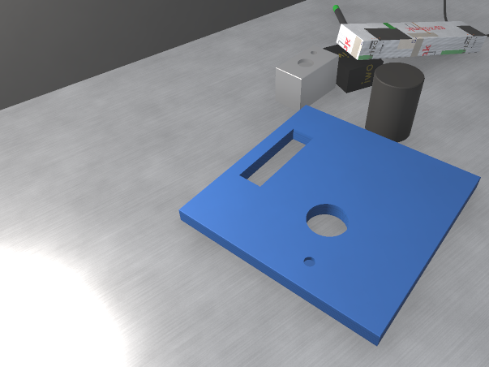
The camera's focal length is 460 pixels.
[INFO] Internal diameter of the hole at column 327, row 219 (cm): 3.8 centimeters
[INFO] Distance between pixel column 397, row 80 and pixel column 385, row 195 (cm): 12.1 centimeters
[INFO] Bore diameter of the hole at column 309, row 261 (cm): 1.0 centimeters
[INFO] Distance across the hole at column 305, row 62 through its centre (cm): 1.9 centimeters
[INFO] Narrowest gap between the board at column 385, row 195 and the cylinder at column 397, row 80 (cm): 0.7 centimeters
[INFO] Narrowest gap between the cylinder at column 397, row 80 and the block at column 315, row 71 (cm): 6.9 centimeters
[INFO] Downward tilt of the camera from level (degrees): 44°
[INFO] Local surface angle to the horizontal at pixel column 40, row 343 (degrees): 0°
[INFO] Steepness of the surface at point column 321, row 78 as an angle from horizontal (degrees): 90°
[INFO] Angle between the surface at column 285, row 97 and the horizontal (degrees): 90°
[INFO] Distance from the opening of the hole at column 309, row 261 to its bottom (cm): 0.4 centimeters
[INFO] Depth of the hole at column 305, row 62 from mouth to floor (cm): 0.5 centimeters
